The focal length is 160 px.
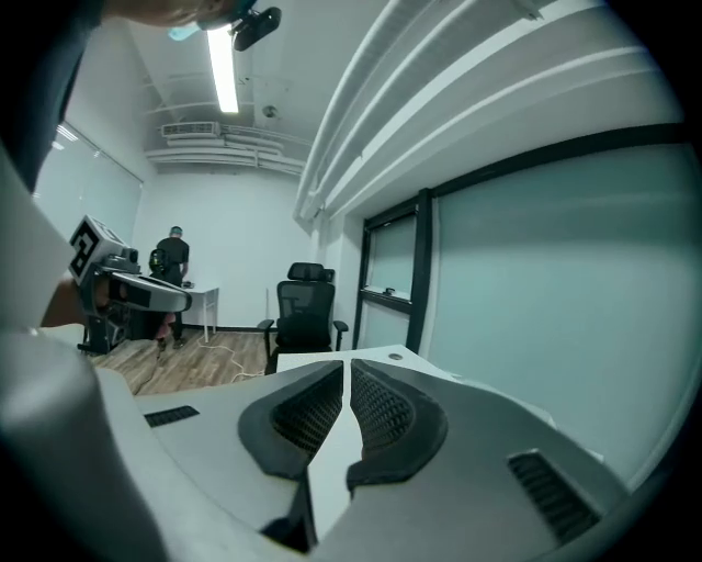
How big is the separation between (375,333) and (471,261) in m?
1.256

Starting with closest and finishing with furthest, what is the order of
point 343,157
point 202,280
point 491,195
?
point 491,195, point 343,157, point 202,280

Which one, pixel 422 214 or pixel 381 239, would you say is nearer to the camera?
pixel 422 214

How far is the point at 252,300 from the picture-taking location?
8.401 ft

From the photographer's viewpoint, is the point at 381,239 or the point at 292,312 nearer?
the point at 292,312

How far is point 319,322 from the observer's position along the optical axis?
147.9 cm

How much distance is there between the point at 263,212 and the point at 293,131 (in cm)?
146.9

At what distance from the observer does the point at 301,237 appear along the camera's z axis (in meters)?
2.867

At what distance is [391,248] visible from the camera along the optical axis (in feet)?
5.421

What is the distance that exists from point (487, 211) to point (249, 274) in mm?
3057

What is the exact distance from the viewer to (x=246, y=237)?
246.2 cm

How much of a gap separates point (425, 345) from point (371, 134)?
1.515 meters

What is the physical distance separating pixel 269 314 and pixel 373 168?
8.700ft

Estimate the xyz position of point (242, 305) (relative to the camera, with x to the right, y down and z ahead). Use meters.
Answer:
(-1.801, 0.466, 2.489)

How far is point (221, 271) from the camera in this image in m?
2.312

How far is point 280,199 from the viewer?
2660 mm

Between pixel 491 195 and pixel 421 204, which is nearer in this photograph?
pixel 491 195

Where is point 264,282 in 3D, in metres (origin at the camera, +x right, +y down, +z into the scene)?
(-1.447, 0.079, 2.634)

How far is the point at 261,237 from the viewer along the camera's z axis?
257.5 centimetres

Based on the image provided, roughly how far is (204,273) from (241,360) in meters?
1.584

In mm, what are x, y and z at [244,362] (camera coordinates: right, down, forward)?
(-1262, 1009, 1651)

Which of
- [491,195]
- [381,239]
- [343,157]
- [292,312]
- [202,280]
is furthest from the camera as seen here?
[202,280]

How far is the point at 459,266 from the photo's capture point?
0.959 m
